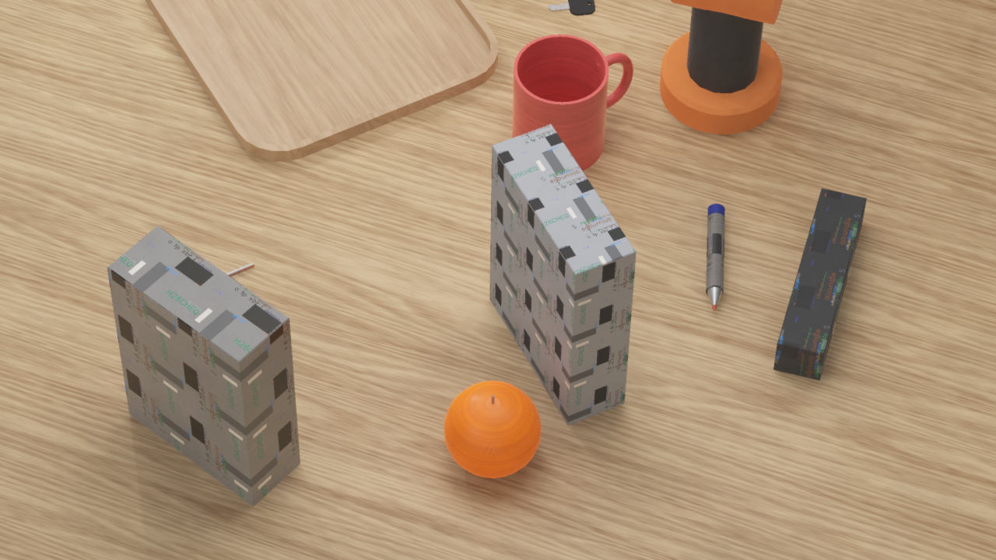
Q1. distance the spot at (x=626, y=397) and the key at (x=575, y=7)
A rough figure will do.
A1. 0.5 meters

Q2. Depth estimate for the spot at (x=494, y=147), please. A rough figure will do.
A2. 2.4 meters

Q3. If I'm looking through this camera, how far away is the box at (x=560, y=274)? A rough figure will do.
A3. 2.4 meters

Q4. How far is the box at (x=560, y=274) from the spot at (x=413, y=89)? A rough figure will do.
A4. 0.4 meters

